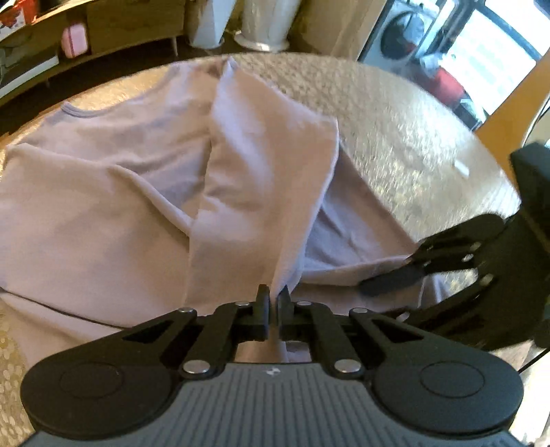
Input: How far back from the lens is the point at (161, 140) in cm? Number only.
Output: 24.9
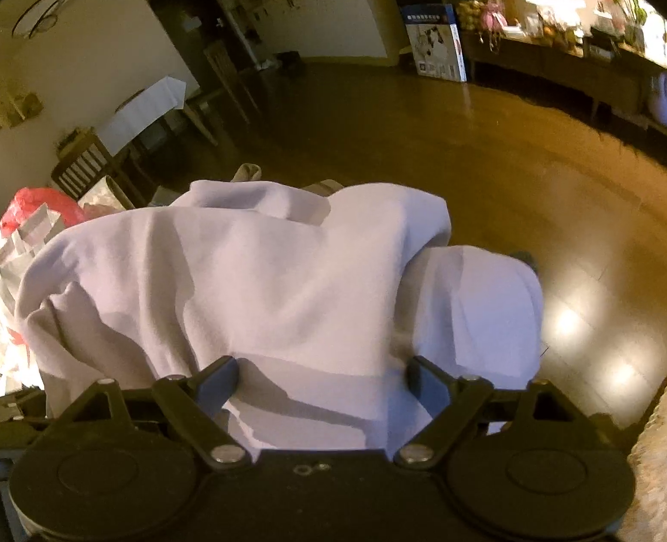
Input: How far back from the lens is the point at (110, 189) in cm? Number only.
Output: 101.3
